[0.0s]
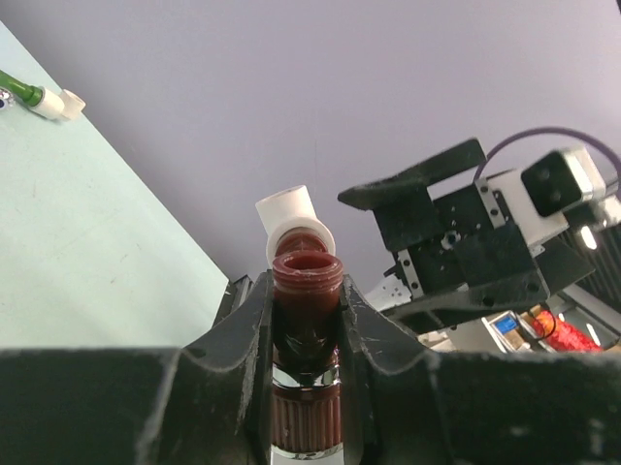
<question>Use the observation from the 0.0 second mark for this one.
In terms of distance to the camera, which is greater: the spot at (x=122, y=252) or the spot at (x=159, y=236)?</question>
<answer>The spot at (x=159, y=236)</answer>
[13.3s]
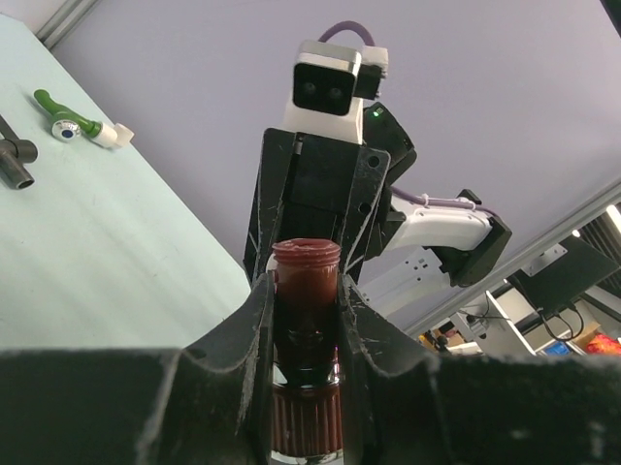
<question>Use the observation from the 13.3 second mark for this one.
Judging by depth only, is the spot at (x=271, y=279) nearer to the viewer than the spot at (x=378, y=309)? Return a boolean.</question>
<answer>True</answer>
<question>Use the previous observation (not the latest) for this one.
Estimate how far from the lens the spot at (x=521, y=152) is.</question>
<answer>Around 78.6 cm</answer>
